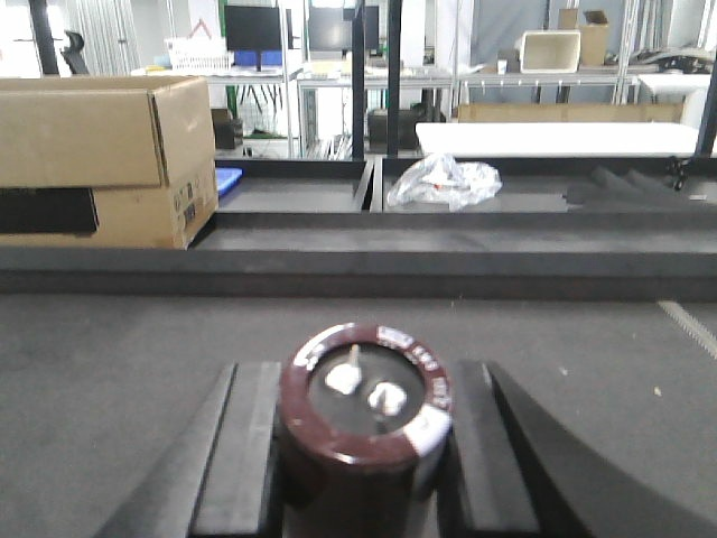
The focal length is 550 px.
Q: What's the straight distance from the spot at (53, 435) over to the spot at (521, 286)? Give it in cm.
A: About 59 centimeters apart.
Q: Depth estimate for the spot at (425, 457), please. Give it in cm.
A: The spot at (425, 457) sits about 9 centimeters away.
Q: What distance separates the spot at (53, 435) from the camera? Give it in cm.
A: Around 55 centimeters.
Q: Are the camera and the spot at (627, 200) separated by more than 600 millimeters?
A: Yes.
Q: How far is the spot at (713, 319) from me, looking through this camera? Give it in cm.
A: It's 73 centimeters away.
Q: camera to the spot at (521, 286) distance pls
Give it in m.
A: Roughly 0.78 meters.
